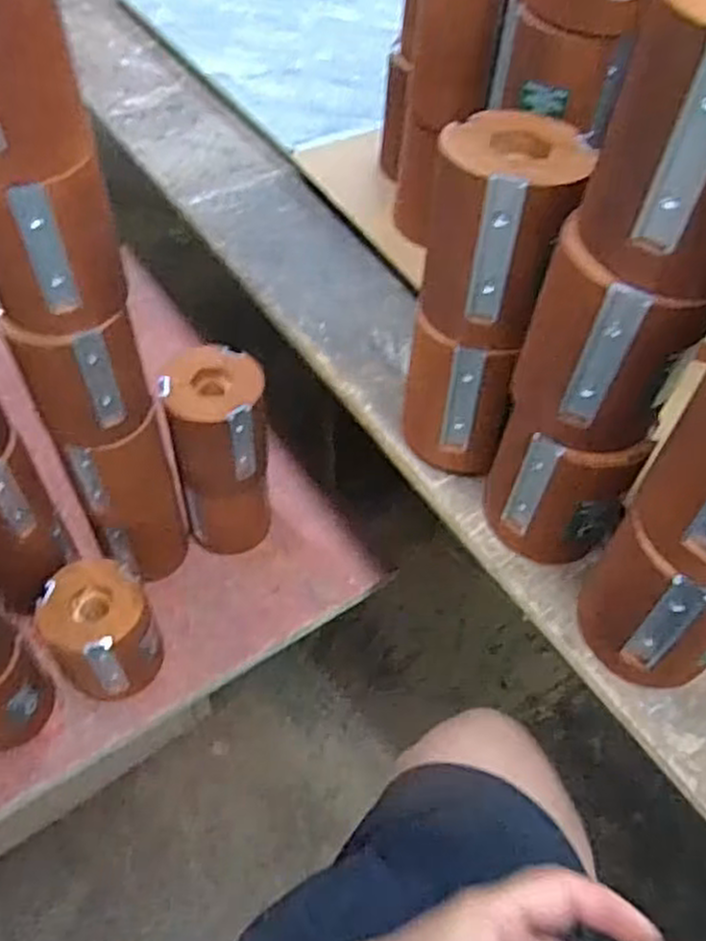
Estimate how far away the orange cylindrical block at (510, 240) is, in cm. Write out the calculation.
Endpoints: (537, 113), (443, 335)
Actual size: about 12.9 cm
Size in pixels = sqrt((537 - 443)^2 + (335 - 113)^2) = 241 px
Focal length: about 760 px
Depth = focal length * actual size / size in pixels = 760 * 12.9 / 241 = 40.7 cm
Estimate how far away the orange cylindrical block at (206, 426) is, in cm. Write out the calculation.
Endpoints: (213, 344), (213, 488)
Actual size: about 11.7 cm
Size in pixels = 488 - 344 = 144 px
Depth = focal length * actual size / size in pixels = 760 * 11.7 / 144 = 61.8 cm
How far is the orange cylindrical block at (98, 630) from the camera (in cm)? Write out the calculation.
Endpoints: (60, 568), (144, 689)
Actual size: about 11.6 cm
Size in pixels = sqrt((144 - 60)^2 + (689 - 568)^2) = 147 px
Depth = focal length * actual size / size in pixels = 760 * 11.6 / 147 = 60.0 cm
